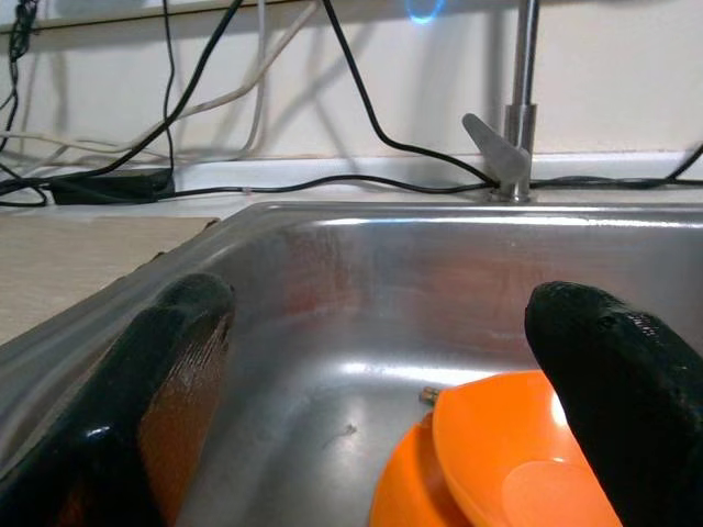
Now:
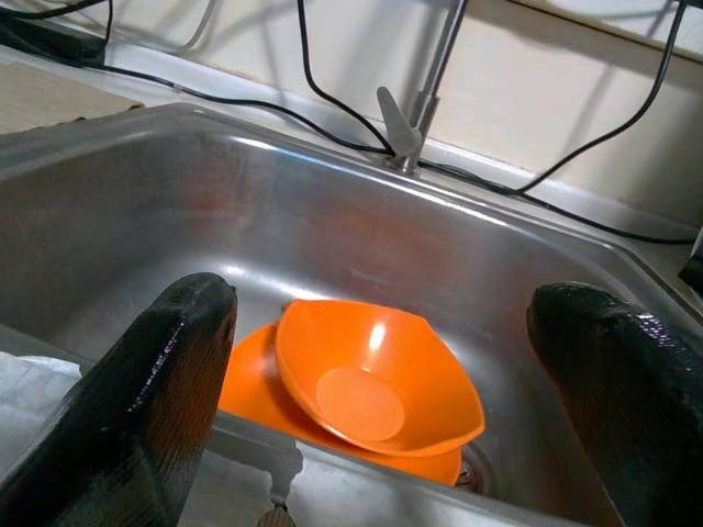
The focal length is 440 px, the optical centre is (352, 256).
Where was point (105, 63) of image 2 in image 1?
[176, 190]
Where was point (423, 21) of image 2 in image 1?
[486, 30]
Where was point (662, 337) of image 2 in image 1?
on the gripper
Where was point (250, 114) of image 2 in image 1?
[327, 193]
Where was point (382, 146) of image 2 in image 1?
[480, 180]
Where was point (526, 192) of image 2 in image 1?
[680, 177]
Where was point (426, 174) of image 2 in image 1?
[544, 194]
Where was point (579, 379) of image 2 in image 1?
on the gripper
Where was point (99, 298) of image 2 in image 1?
[220, 447]
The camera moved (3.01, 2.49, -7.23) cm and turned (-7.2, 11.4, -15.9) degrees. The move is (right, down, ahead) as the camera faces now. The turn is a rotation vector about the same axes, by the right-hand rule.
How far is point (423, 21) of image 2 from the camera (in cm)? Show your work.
Match in image 1: (486, 30)
Lens distortion: small
Without the rotation = (486, 30) rotated by (7.2, -11.4, 15.9) degrees = (466, 6)
Shift in x = 466 − 423 = 43 px
Pixels from centre = 466 − 352 = 114 px
Depth = (focal length × move right − pixels from centre × move ahead) / shift = (440 × 3.01 − 114 × (-7.23)) / 43 = (1324.4 − (-824.22)) / 43 = 2148.62 / 43 = 50.0 cm
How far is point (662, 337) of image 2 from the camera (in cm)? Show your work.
Match in image 1: it moves with the camera, so can't triangulate
Depth ≈ 6.9 cm
